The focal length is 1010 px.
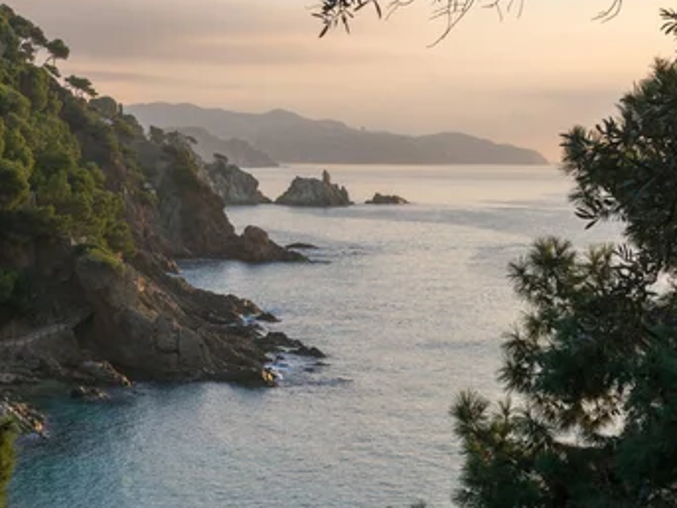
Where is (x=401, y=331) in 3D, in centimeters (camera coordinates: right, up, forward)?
(317, -387, 5059)

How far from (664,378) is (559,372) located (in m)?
1.66

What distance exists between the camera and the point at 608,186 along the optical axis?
7.47m

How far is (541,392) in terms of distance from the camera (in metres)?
13.0

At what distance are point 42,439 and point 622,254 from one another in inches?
1102

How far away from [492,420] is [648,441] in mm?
3152

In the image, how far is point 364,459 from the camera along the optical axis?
3022cm

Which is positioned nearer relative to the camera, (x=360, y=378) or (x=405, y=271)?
(x=360, y=378)

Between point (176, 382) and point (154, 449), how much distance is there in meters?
7.86

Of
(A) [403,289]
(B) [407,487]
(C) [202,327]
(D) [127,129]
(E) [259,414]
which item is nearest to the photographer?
(B) [407,487]

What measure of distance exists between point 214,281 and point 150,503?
129ft

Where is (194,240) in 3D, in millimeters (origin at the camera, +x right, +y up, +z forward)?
(-11229, 1064, 78609)

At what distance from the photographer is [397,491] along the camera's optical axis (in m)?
27.8

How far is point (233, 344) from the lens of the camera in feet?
140

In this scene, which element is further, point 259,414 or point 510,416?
point 259,414

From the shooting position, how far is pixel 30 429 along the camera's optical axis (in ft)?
101

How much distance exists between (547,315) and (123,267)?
29972 mm

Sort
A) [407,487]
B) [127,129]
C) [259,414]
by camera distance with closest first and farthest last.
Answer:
[407,487]
[259,414]
[127,129]

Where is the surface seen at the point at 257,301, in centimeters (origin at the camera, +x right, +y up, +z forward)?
(-467, -274, 5810)

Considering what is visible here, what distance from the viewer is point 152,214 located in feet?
247

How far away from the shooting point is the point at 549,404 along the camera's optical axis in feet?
43.1

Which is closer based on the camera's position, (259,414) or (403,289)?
(259,414)

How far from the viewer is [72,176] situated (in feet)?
149
